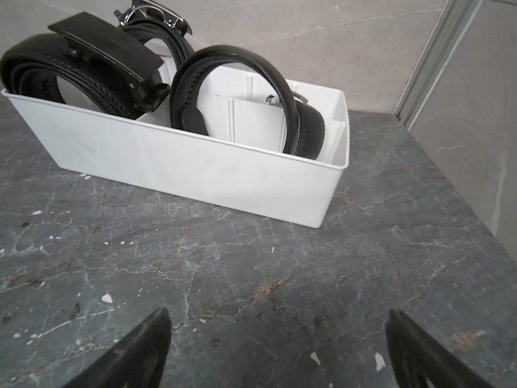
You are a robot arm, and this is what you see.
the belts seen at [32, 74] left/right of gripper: left
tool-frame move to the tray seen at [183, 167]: left: 3.8 in, up: 0.6 in and forward: 5.2 in
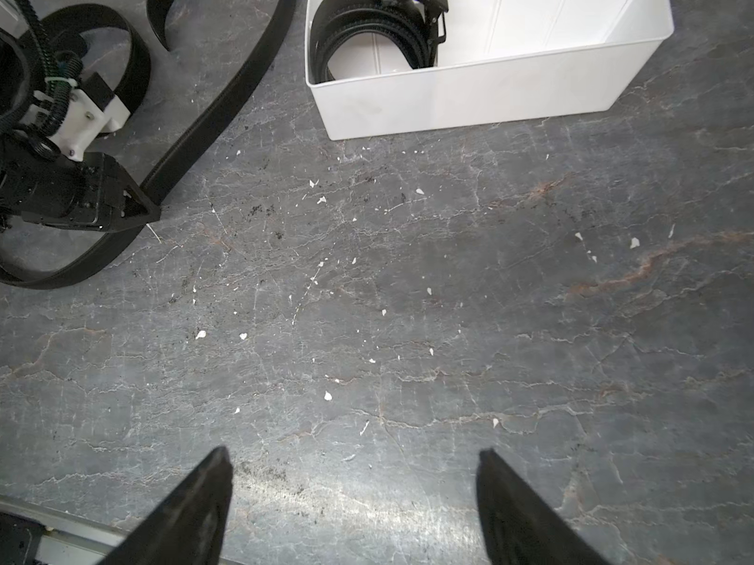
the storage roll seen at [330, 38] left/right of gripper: left
